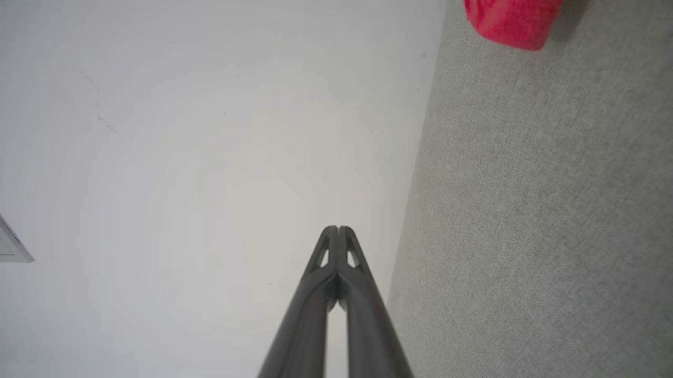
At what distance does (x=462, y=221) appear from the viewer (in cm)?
23.4

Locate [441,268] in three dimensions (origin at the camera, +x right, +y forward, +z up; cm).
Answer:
(11.4, 27.4, -8.4)

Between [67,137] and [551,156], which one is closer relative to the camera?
[551,156]

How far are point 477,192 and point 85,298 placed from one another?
104.4 centimetres

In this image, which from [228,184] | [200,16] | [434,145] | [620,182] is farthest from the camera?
[228,184]

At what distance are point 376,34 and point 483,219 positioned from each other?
44.5 centimetres

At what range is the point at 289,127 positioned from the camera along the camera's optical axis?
0.574 m

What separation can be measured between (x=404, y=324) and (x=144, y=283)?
726 mm

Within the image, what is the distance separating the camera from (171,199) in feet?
2.037

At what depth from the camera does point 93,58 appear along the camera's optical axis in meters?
0.473

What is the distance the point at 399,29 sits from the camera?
0.500 meters

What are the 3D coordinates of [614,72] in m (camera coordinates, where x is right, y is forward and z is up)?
(0.126, 0.109, 0.053)

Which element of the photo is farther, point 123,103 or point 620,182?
point 123,103

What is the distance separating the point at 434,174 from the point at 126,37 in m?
0.584

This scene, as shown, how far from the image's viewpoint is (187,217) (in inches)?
25.38

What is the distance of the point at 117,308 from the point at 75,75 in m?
0.659

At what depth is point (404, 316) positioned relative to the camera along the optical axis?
0.398m

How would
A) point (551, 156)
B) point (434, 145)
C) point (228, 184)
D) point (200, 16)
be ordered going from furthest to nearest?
point (228, 184)
point (200, 16)
point (434, 145)
point (551, 156)

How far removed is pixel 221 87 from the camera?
0.518 meters

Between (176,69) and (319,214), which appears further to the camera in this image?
(319,214)

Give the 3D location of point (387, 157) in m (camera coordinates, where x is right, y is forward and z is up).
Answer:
(0.126, 0.618, 0.076)

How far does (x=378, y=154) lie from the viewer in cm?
61.3

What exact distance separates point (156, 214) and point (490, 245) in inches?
27.98
